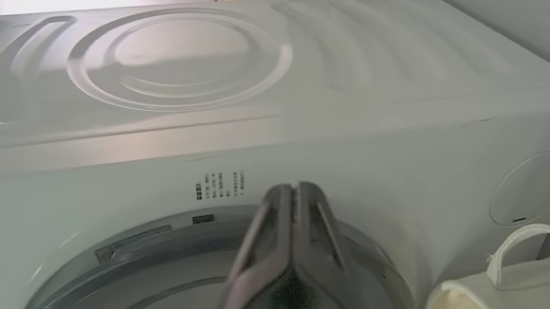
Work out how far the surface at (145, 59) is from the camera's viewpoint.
54.8 cm from the camera.

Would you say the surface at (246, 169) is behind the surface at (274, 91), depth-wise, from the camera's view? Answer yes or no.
no

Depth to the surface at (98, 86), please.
Maybe 49.8 cm.

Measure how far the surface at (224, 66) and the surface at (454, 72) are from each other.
The distance is about 26.5 cm.

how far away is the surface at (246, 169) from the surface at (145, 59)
The distance is about 22.4 cm.

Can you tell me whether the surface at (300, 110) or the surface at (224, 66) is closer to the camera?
It's the surface at (300, 110).

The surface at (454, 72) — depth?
It's 51.9 cm away.

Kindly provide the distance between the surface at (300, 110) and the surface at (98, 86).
roughly 21.8 cm

